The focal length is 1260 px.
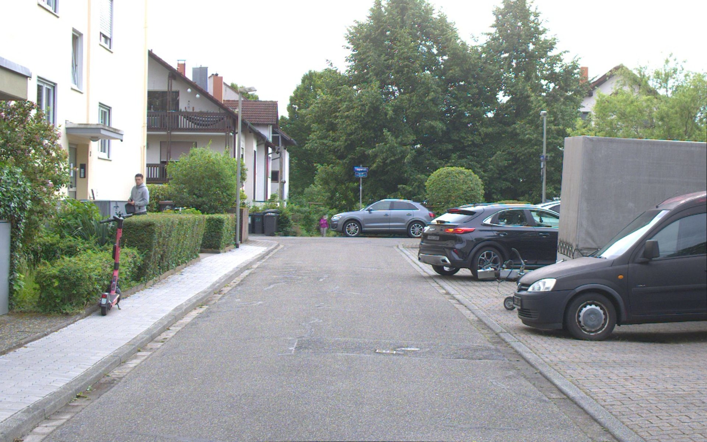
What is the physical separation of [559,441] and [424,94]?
152 feet

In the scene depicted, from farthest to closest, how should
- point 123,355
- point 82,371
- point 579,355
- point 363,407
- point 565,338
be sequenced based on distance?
point 565,338
point 579,355
point 123,355
point 82,371
point 363,407

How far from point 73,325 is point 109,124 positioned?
46.1 feet

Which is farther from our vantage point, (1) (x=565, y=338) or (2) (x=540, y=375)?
(1) (x=565, y=338)

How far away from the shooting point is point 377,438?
7.98 m

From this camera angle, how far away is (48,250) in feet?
61.3

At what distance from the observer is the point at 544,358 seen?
491 inches

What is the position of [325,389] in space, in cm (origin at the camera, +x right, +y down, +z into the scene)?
(-20, 136, 1000)

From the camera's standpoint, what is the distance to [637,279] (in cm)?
1441

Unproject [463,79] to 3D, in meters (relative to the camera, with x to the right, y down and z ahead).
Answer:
(5.12, -6.22, 57.47)

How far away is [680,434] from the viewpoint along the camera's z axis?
8.34m

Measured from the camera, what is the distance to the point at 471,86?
55785 millimetres

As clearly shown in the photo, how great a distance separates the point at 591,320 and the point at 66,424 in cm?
737

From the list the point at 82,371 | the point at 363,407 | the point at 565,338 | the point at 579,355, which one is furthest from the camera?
the point at 565,338

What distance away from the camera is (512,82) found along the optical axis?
5488 centimetres

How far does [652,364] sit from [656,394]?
85.1 inches

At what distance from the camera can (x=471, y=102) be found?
181 ft

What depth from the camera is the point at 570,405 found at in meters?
9.65

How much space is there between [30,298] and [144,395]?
561 centimetres

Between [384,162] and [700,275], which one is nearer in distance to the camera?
[700,275]

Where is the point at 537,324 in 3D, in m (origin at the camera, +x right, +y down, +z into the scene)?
(2.23, 1.28, 15.09)

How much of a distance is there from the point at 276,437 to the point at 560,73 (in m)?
48.9
